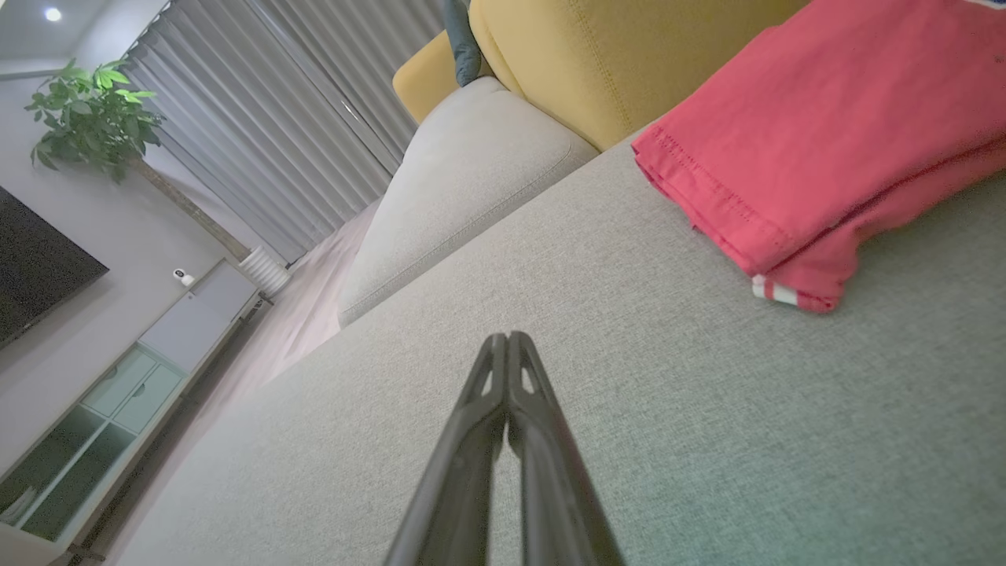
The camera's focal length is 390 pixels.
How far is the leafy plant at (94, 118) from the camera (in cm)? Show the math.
Real size ≈ 72.0 cm
Edge pixels: (90, 71), (99, 171)
Size in pixels = √((99 − 90)² + (171 − 71)²) = 100 px
Distance from the camera = focal length × real size / size in pixels = 390 × 72.0 / 100 = 280.8 cm
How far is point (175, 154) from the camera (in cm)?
345.5
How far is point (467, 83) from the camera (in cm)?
220.6
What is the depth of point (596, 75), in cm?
50.2
